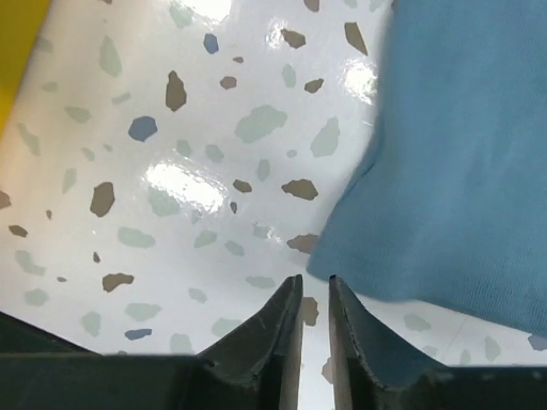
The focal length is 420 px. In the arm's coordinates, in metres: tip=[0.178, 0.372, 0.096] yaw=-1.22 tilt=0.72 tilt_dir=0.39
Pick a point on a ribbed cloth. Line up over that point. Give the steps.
Ribbed cloth: at (496, 203)
Spot straight below the gripper: (321, 245)
Error right in the image ≈ 0.094 m
Error up in the image ≈ 0.024 m
Image right, in the arm's axes = (cos(yaw), sin(yaw)) = (cos(-1.22), sin(-1.22)) = (0.344, -0.939)
Image up, in the arm's axes = (-sin(yaw), cos(yaw)) = (0.939, 0.344)
Move = error right * image right + error up * image up = 0.094 * (0.344, -0.939) + 0.024 * (0.939, 0.344) = (0.055, -0.080) m
Goal = tip + move = (0.178, 0.372) + (0.055, -0.080) = (0.233, 0.292) m
Distance to move = sqrt(0.055^2 + (-0.080)^2) = 0.097 m
Lined up to begin with (within 0.02 m)? 0.097 >= 0.02, so no
